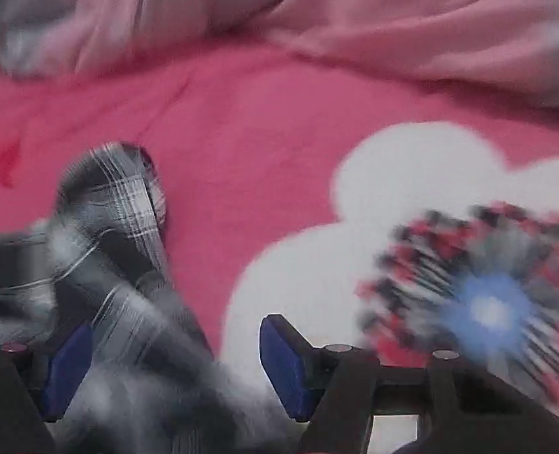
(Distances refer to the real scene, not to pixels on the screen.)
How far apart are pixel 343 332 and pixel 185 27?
0.253 meters

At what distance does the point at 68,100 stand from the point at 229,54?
147mm

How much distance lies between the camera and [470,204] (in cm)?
26.9

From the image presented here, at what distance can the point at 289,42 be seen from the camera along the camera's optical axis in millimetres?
351

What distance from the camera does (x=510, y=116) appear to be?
0.288 meters

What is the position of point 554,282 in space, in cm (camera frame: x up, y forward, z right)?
(-2.9, 22.7, 14.5)

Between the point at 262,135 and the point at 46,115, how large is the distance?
0.671 ft

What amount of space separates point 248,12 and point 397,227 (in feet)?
0.641

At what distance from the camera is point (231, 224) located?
11.25 inches

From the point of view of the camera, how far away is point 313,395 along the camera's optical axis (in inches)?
3.73

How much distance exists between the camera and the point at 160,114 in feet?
1.187

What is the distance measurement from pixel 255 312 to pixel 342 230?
0.066m

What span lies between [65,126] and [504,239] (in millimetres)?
339

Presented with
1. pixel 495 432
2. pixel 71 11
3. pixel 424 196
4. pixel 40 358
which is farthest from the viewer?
pixel 71 11

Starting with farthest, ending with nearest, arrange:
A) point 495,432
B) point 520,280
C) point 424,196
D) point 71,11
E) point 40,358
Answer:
point 71,11 → point 424,196 → point 520,280 → point 40,358 → point 495,432

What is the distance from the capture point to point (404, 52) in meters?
0.294

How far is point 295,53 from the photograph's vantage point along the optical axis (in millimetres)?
353

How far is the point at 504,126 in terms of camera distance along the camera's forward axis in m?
0.287

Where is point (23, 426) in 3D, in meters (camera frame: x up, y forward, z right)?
(-0.031, 0.062, -0.037)

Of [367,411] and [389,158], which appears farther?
[389,158]

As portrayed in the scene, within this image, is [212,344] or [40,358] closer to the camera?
[40,358]

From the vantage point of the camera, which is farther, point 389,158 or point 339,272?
point 389,158

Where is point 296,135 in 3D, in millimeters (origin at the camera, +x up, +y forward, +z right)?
(60, 326, 12)
